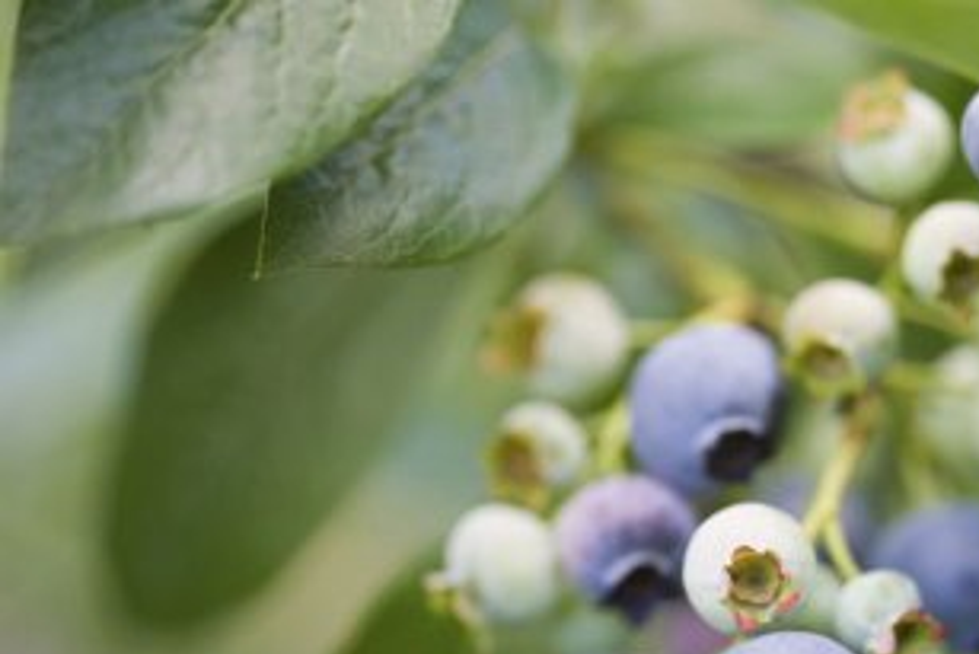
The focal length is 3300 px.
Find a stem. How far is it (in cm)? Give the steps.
Pixel: (840, 480)
Edges: (830, 556), (865, 393)
Apparent span = sqrt((865 - 830)^2 + (556 - 393)^2) = 167 px
Physical span ≈ 1.3 cm
Depth = focal length * physical span / apparent span = 3300 * 1.3 / 167 = 25.7 cm
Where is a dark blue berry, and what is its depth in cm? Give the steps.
Pixel: (706, 406)
Edges: (668, 483), (744, 327)
Apparent span = sqrt((744 - 668)^2 + (483 - 327)^2) = 174 px
Physical span ≈ 1.4 cm
Depth = focal length * physical span / apparent span = 3300 * 1.4 / 174 = 26.6 cm
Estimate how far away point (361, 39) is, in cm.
23.8
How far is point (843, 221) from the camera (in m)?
0.34
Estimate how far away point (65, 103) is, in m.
0.23
